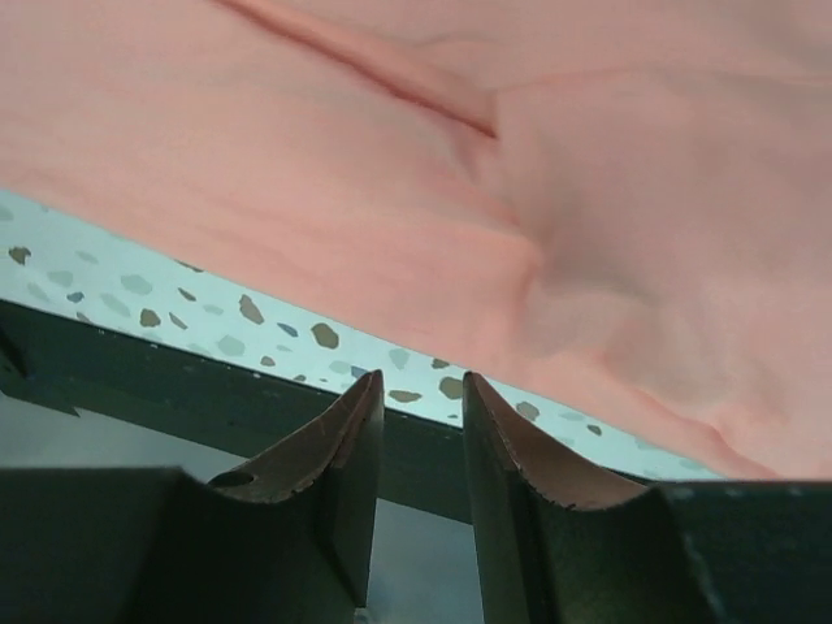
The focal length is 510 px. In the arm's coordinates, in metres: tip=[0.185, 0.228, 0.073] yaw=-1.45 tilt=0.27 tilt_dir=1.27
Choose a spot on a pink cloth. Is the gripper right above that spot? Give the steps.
Pink cloth: pixel (567, 198)
Where the gripper would land: (467, 245)
Gap right in the image ~ 0.034 m
Gap up in the image ~ 0.027 m
Image right, in the arm's axes = (cos(yaw), sin(yaw)) = (cos(-1.45), sin(-1.45)) = (0.121, -0.993)
Image up, in the arm's axes = (-sin(yaw), cos(yaw)) = (0.993, 0.121)
Move = gap right * image right + gap up * image up = 0.034 * (0.121, -0.993) + 0.027 * (0.993, 0.121) = (0.031, -0.030) m
Target = tip + move = (0.185, 0.228) + (0.031, -0.030) = (0.216, 0.198) m
Length of the move = sqrt(0.031**2 + (-0.030)**2) = 0.043 m
Lined up (within 0.02 m)? 0.043 >= 0.02, so no
